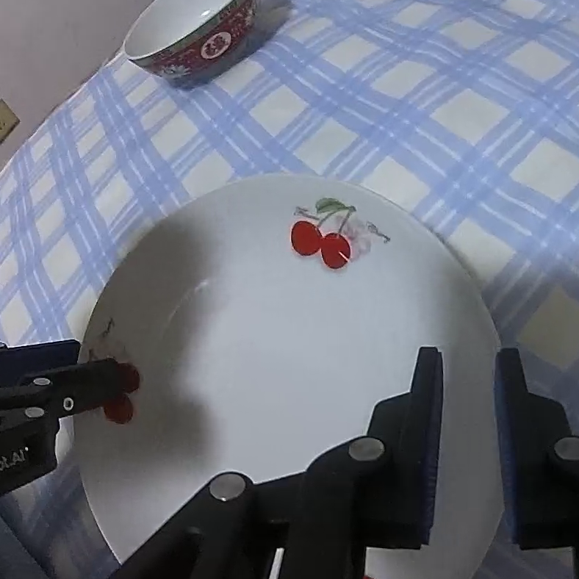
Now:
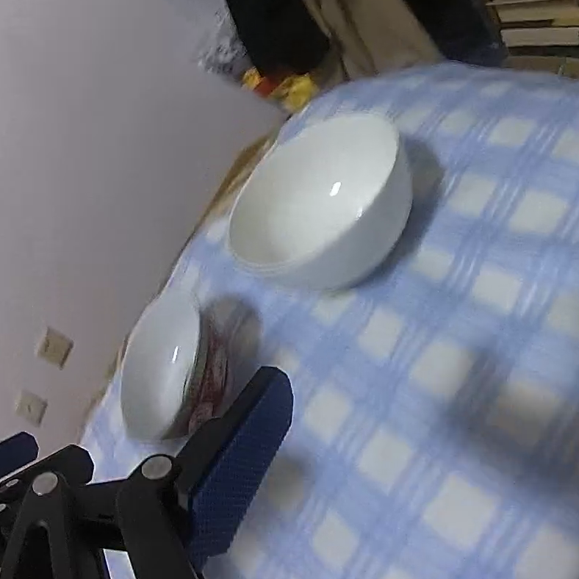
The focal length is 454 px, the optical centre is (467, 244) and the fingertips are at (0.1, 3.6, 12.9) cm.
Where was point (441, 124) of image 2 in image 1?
out of view
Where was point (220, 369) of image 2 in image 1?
[252, 13]
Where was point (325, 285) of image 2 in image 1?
out of view
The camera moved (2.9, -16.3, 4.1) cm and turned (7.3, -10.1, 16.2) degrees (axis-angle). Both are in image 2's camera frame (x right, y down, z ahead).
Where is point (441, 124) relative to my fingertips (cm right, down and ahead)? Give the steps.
Match in image 1: out of view, so can't triangulate
Depth ~ 34.7 cm
Right of the camera ~ -2.0 cm
Down from the camera ~ -9.4 cm
Offset = (right, down, depth) - fingertips = (-2.0, -9.4, 34.7) - (0.1, 3.6, 12.9) = (-2.1, -13.0, 21.8) cm
Between the fingers? no
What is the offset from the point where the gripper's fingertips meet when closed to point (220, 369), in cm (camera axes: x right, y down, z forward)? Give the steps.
Match in image 1: (252, 13)
Lens distortion: too large to triangulate
Depth ~ 25.5 cm
Right of the camera ~ -16.0 cm
Down from the camera ~ 8.1 cm
Offset = (right, down, depth) - fingertips = (-16.0, 8.1, 25.5) - (0.1, 3.6, 12.9) = (-16.1, 4.5, 12.6) cm
Between the fingers? no
